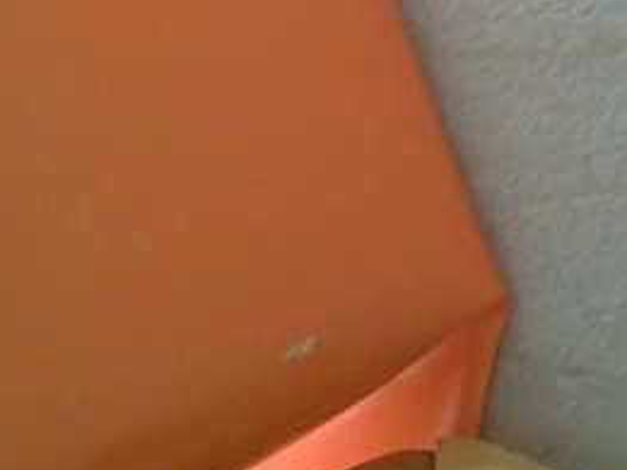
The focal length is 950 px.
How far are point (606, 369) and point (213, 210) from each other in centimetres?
4.0

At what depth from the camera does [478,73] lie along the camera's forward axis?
0.288ft

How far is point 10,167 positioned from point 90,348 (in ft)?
0.043

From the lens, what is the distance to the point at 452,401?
0.095 meters

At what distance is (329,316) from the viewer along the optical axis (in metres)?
0.077

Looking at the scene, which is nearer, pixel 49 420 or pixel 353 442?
pixel 49 420

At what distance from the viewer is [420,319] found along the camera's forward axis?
0.275ft

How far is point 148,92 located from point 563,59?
0.117 ft

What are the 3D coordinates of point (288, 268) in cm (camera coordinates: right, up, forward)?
(-0.2, -0.2, 7.5)

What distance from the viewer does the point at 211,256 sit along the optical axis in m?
0.072

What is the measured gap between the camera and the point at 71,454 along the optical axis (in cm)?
6.4

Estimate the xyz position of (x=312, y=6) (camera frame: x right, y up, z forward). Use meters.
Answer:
(0.000, 0.020, 0.083)

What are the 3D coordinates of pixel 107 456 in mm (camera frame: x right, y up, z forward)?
(-13, -14, 66)

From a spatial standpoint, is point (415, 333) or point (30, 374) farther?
point (415, 333)

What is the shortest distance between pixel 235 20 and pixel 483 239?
32mm

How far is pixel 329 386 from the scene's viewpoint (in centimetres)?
7.9

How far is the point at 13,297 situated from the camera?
64 mm

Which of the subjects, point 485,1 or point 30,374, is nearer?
point 30,374

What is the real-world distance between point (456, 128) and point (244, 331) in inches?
1.25

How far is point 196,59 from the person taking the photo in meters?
0.075
